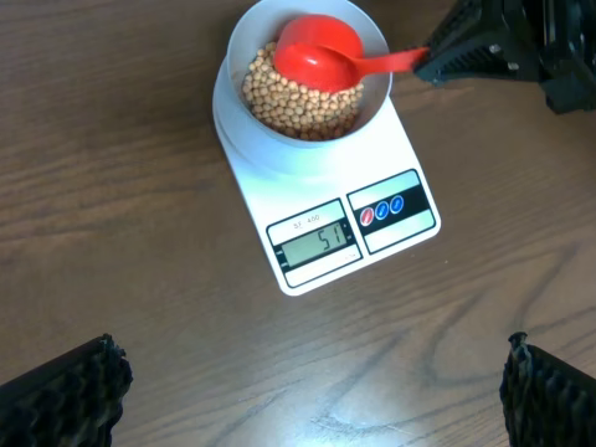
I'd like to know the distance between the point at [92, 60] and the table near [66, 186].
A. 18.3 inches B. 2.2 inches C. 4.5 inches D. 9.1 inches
C
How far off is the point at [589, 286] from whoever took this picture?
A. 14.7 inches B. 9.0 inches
A
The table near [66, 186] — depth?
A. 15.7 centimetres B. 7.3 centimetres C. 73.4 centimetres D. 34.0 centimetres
D
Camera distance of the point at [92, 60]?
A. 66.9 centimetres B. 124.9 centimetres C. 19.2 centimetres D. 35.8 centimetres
D
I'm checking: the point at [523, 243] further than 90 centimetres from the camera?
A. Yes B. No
B
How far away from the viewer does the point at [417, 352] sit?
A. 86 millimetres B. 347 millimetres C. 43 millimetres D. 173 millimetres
B
